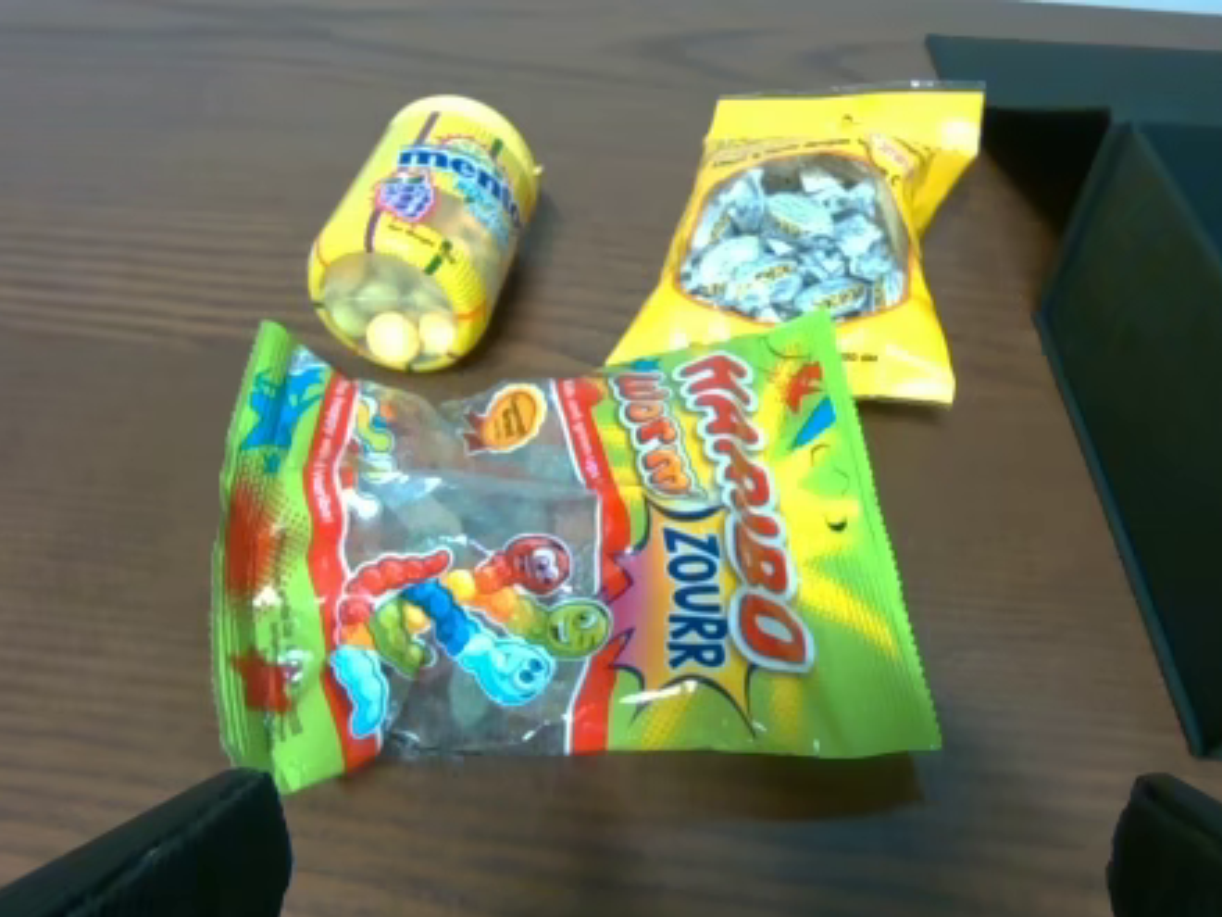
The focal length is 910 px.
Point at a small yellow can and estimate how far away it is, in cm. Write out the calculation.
Pixel: (417, 240)
Edge pixels: (350, 186), (503, 277)
Size in the image = sqrt((503 - 350)^2 + (277 - 186)^2) = 178 px
True size: about 5.3 cm
Distance from the camera = focal length * true size / size in the image = 910 * 5.3 / 178 = 27.1 cm
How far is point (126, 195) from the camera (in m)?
0.365
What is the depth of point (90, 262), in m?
0.336
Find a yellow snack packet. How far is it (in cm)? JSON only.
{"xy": [831, 168], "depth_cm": 33.2}
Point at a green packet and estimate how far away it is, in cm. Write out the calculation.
Pixel: (548, 568)
Edge pixels: (214, 560), (882, 521)
Size in the image = sqrt((882 - 214)^2 + (560 - 521)^2) = 669 px
True size: about 17.3 cm
Distance from the camera = focal length * true size / size in the image = 910 * 17.3 / 669 = 23.5 cm
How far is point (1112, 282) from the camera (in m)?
0.282
